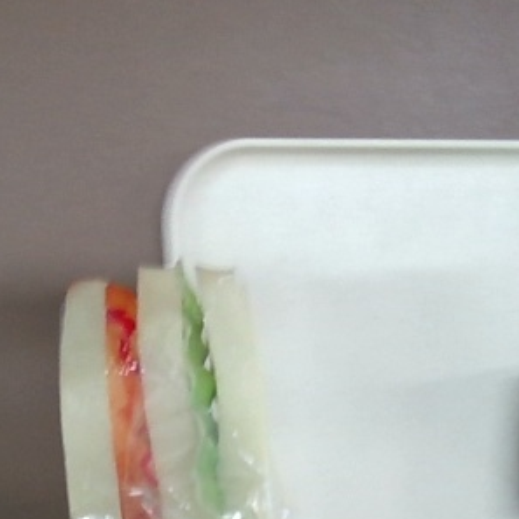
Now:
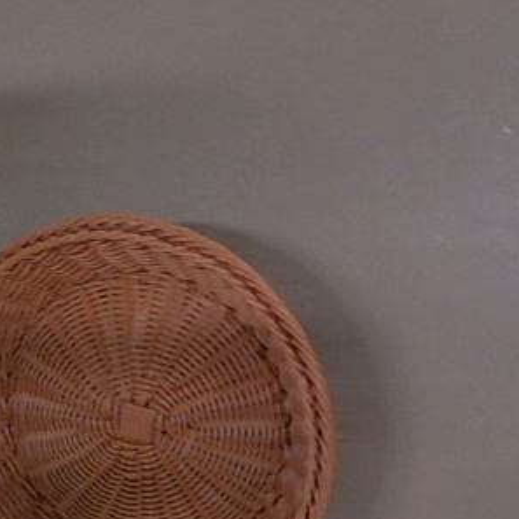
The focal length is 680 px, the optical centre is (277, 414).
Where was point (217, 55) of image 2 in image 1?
out of view
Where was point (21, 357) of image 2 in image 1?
out of view
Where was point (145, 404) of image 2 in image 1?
out of view
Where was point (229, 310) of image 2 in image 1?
out of view
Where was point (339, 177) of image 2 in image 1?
out of view
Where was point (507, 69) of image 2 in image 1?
out of view
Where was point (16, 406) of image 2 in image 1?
out of view
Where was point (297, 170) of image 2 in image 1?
out of view
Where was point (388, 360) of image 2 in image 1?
out of view
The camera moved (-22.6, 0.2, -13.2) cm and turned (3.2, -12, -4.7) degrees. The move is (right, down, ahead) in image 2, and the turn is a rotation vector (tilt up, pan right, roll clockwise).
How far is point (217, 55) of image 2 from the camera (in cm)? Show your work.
Match in image 1: out of view, so can't triangulate
Depth ≈ 44.5 cm
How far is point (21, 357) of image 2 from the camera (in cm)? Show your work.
Match in image 1: out of view, so can't triangulate
Depth ≈ 50.6 cm
